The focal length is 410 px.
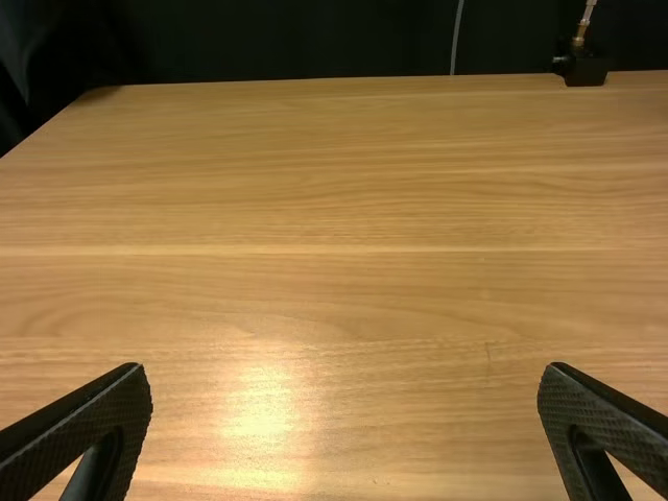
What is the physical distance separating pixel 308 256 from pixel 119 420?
24.2cm

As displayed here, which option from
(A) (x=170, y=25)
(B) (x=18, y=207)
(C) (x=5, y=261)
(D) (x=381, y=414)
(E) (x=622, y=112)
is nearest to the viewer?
(D) (x=381, y=414)

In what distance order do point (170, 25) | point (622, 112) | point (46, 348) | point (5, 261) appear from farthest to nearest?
point (170, 25) → point (622, 112) → point (5, 261) → point (46, 348)

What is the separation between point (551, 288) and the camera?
0.899 feet

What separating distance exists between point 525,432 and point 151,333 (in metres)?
0.227

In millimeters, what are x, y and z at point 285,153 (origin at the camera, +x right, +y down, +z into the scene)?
(-54, -98, 425)

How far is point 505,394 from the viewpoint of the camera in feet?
0.726

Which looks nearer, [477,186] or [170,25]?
[477,186]

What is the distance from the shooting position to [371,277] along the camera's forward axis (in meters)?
0.291

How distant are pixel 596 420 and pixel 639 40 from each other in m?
0.690

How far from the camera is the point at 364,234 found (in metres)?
0.325

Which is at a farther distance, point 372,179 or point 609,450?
point 372,179

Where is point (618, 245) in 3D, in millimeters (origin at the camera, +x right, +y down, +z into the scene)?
(209, -2, 301)

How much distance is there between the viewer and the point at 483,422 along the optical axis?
211 millimetres

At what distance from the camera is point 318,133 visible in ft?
1.492

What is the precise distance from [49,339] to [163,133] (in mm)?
289

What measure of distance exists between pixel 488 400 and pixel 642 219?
0.714 feet

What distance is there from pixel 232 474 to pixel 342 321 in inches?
4.17

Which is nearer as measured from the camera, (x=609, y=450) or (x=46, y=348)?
(x=609, y=450)

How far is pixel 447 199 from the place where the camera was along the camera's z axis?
35.4 cm

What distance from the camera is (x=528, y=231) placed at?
12.53 inches

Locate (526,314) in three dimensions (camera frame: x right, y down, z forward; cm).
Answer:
(12.1, 4.2, 26.0)

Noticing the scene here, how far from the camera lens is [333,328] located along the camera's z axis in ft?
0.853
